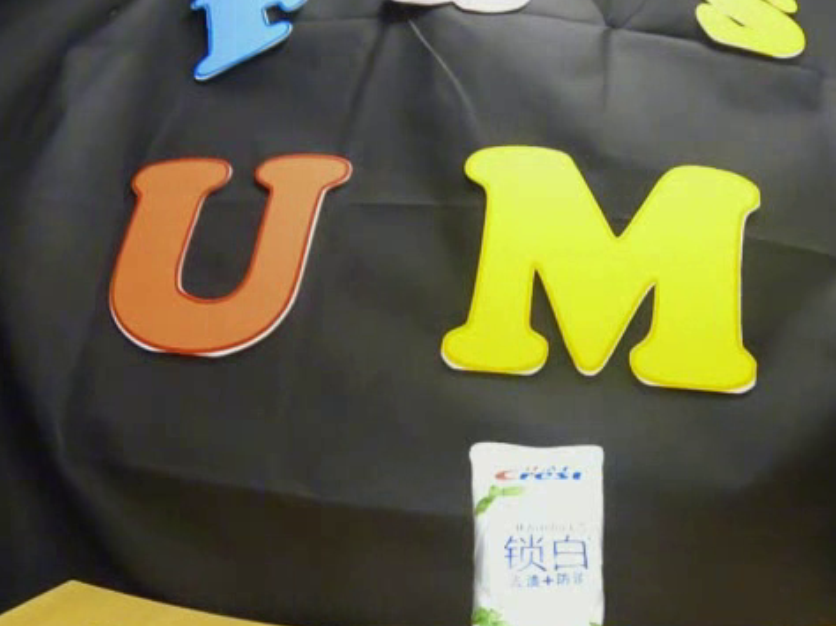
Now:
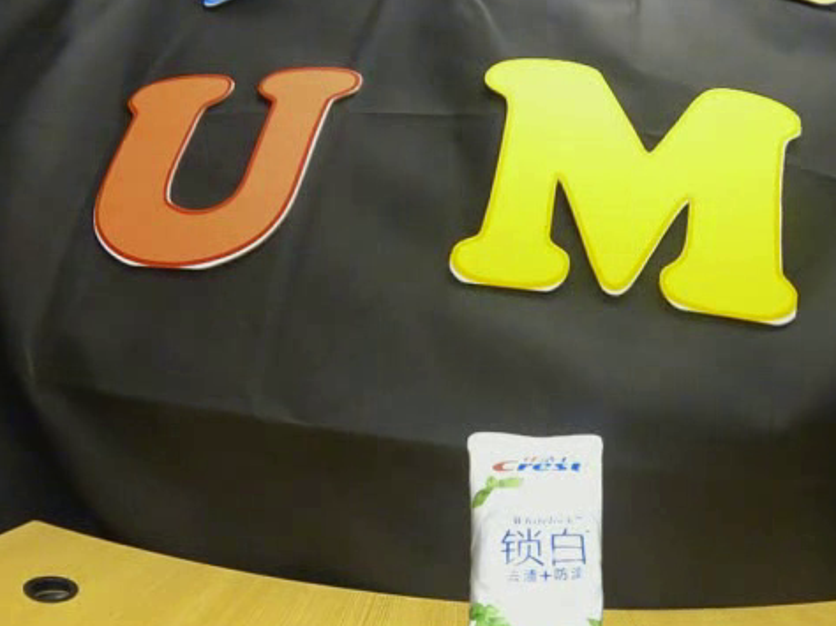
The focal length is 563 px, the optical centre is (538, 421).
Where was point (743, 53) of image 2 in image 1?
[706, 122]
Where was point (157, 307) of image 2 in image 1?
[178, 391]
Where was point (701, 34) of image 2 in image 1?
[666, 105]
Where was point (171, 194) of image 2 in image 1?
[182, 282]
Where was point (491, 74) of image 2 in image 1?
[470, 164]
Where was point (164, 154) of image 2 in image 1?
[171, 241]
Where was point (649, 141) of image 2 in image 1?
[618, 226]
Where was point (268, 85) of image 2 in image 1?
[264, 172]
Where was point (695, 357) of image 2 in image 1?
[664, 427]
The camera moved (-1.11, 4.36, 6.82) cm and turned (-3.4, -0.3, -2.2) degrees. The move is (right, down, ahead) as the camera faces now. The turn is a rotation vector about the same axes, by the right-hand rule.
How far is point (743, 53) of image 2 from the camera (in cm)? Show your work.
Match in image 1: (706, 122)
Lens distortion: too large to triangulate
Estimated depth ~ 49.9 cm
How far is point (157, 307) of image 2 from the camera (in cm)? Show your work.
Match in image 1: (178, 391)
Lens distortion: too large to triangulate
Estimated depth ~ 45.3 cm
